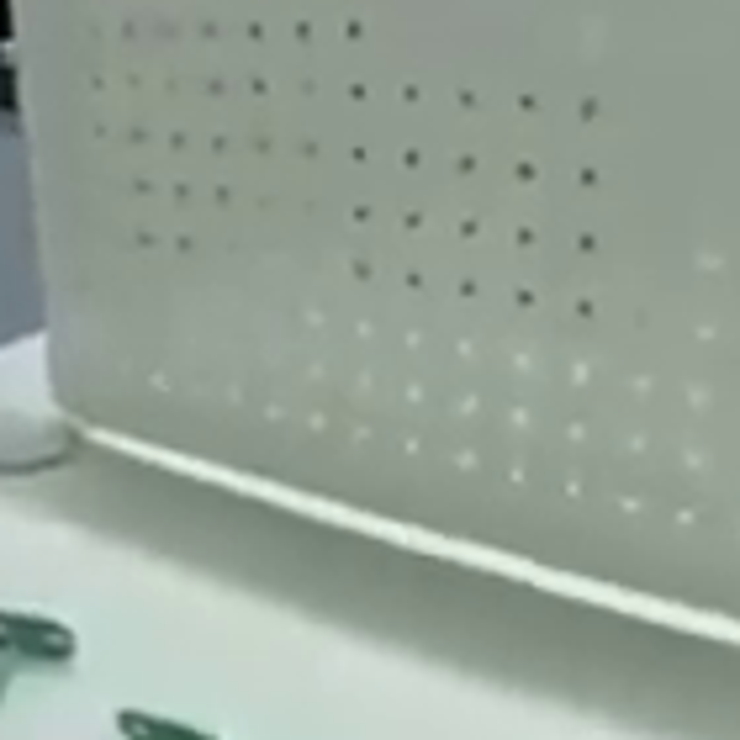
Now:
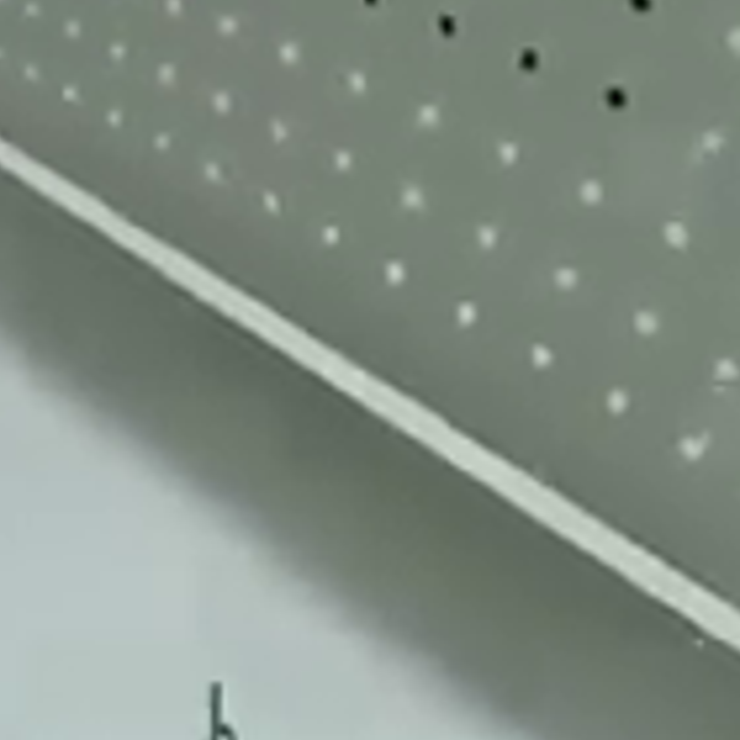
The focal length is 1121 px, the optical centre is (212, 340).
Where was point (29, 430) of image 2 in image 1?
[235, 618]
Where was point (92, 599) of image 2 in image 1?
[319, 705]
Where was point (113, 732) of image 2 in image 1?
out of view
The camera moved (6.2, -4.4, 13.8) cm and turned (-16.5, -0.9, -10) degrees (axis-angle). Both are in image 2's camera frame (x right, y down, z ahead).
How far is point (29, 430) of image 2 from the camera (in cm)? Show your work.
Same point in image 1: (235, 618)
Lens distortion: small
Without the rotation = (235, 618) rotated by (16.5, 0.9, 10) degrees = (232, 293)
Disparity in x = 232 - 29 = 203 px
Pixels from centre = 232 - 212 = 20 px
Depth = (focal length * move right - pixels from centre * move ahead) / disparity = (1121 * 6.2 - 20 * 13.8) / 203 = (6950.2 - 276) / 203 = 6674.2 / 203 = 32.9 cm
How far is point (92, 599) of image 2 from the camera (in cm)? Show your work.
Same point in image 1: (319, 705)
Lens distortion: too large to triangulate
Estimated depth ~ 28.0 cm
